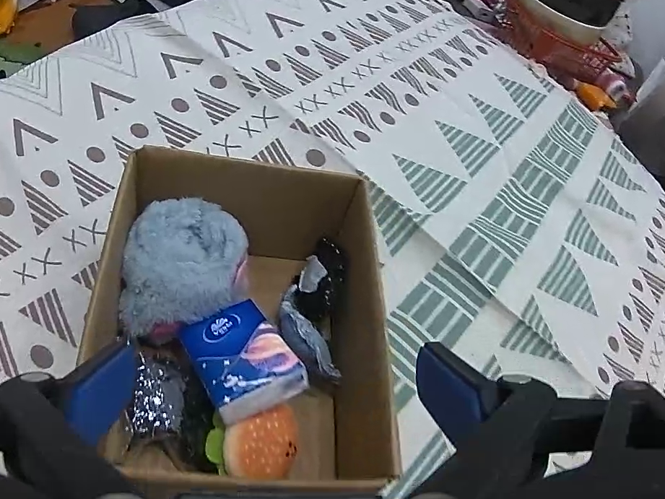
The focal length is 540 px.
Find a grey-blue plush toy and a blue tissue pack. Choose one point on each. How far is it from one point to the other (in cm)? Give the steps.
Grey-blue plush toy: pixel (184, 253), depth ≈ 30.8 cm
Blue tissue pack: pixel (248, 371), depth ≈ 27.1 cm
Offset across the image ≈ 7.1 cm
Depth offset = 30.8 - 27.1 = 3.7 cm
Straight-line distance = √(offset across the image² + depth offset²) = √(7.1² + 3.7²) = 8.0 cm
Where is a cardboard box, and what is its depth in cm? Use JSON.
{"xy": [349, 443], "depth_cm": 28.7}
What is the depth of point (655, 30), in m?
0.849
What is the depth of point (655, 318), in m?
0.454
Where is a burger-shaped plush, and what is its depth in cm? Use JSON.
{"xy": [261, 446], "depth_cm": 26.5}
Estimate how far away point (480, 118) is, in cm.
56.2
